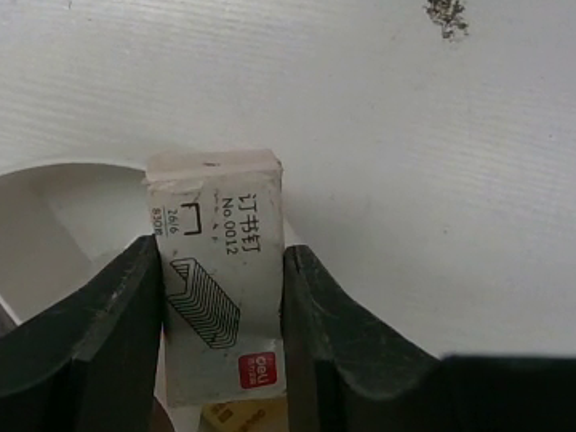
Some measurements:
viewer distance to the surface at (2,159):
257 mm
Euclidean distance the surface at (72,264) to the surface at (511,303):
194 mm
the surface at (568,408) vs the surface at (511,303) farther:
the surface at (511,303)
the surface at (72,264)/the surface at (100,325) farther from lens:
the surface at (72,264)
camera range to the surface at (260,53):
252 mm
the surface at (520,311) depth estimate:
277 mm
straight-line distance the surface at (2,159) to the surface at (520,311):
231 mm
